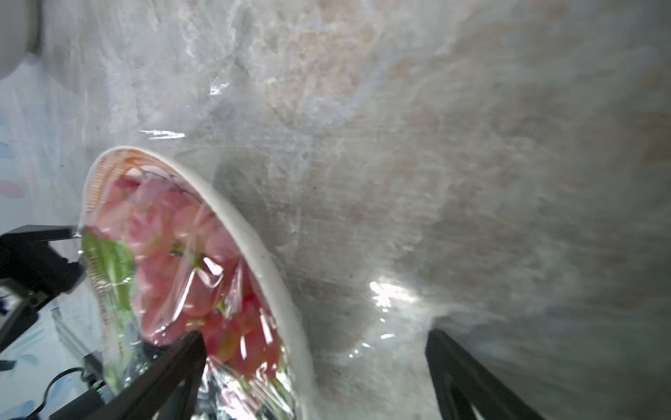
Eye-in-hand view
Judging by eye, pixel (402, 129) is 9.1 cm from the camera.
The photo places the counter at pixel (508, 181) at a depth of 7.8 cm.
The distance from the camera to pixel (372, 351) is 11.6 cm.
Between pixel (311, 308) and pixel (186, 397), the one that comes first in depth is pixel (186, 397).
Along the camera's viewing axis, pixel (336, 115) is 10.4 cm out.
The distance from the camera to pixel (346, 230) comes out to 11.1 cm.
